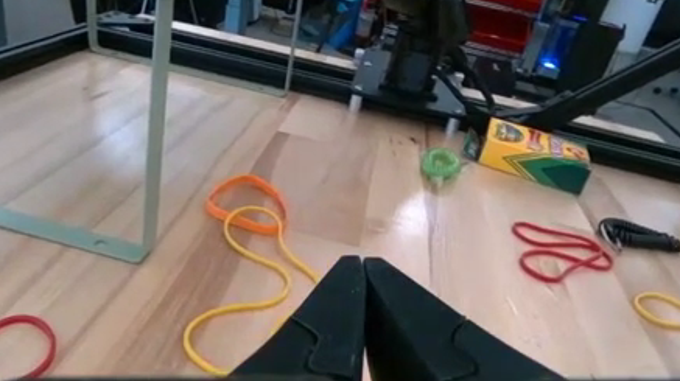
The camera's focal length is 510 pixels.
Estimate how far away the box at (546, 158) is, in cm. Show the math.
Actual span ≈ 12.5 cm
Edges: (468, 133), (589, 173)
Apparent span = √((589 - 468)² + (173 - 133)²) = 127 px
Depth = focal length × actual span / apparent span = 510 × 12.5 / 127 = 50.2 cm
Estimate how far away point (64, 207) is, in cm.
30.4
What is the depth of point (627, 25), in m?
3.480
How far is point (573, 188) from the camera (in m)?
0.458
